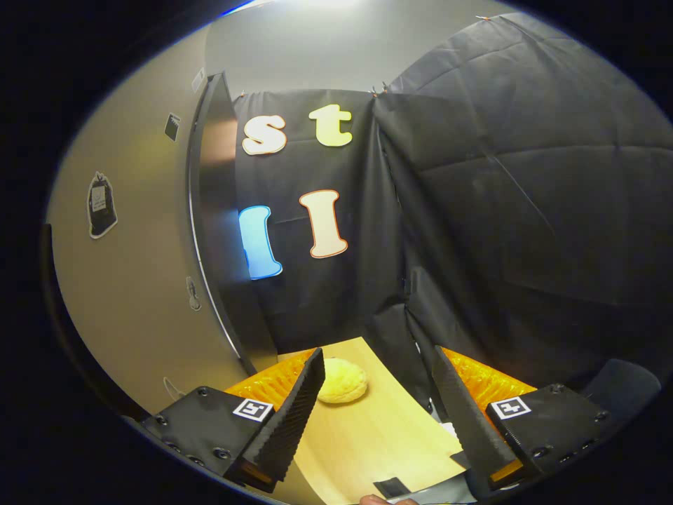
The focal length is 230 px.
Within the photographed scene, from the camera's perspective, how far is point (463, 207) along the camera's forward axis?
0.542m

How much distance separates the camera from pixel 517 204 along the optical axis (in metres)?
0.371

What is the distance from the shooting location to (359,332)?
98.9cm

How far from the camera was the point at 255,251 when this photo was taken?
78.3 cm

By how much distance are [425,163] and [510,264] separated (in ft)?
1.478

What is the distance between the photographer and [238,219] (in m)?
0.561

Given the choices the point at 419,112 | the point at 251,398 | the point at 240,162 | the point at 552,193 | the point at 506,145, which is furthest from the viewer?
the point at 240,162

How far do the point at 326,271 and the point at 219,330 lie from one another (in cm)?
63.4

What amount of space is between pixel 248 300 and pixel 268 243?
1.145ft

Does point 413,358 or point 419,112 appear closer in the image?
point 419,112

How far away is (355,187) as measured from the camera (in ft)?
3.071

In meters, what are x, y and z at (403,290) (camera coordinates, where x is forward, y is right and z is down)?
(0.914, 0.284, 0.184)

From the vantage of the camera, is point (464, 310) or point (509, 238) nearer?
point (509, 238)

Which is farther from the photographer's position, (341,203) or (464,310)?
(341,203)

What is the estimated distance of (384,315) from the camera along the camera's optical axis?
947 mm

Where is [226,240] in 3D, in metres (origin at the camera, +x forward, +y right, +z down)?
(0.416, -0.226, -0.027)

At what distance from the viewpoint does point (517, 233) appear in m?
0.389

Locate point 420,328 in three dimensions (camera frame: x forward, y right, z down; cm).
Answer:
(83.4, 34.2, 36.3)

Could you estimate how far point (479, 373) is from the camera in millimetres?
84

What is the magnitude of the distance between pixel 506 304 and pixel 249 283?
699mm

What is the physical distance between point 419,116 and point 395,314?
91.8cm

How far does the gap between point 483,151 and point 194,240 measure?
647 mm

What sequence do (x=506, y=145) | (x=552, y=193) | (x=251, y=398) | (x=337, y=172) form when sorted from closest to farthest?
1. (x=251, y=398)
2. (x=552, y=193)
3. (x=506, y=145)
4. (x=337, y=172)
